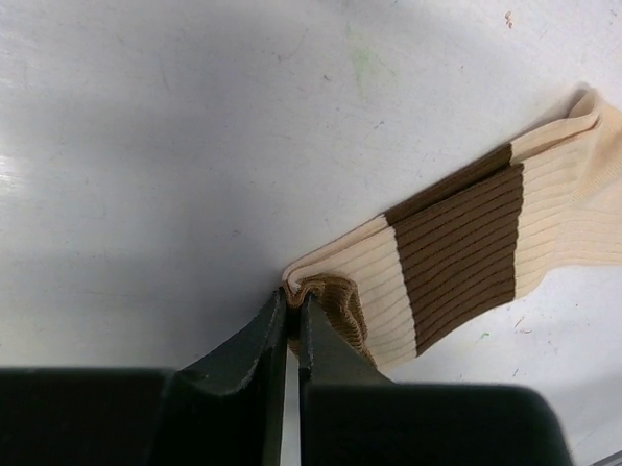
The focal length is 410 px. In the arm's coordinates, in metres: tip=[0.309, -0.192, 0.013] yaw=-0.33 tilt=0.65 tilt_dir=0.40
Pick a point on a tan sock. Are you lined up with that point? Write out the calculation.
Tan sock: pixel (556, 198)
Spot straight below the gripper: (288, 292)
Gap right in the picture ~ 0.142 m
Gap up in the picture ~ 0.019 m
Picture right, in the arm's axes = (cos(yaw), sin(yaw)) = (cos(-0.33), sin(-0.33)) = (0.946, -0.324)
Picture up, in the arm's axes = (-sin(yaw), cos(yaw)) = (0.324, 0.946)
Move = gap right * picture right + gap up * picture up = 0.142 * (0.946, -0.324) + 0.019 * (0.324, 0.946) = (0.140, -0.028) m
New position = tip + move = (0.309, -0.192) + (0.140, -0.028) = (0.449, -0.220) m
Length of the move = sqrt(0.140**2 + (-0.028)**2) = 0.143 m
Lined up (within 0.02 m)? 0.143 >= 0.02, so no
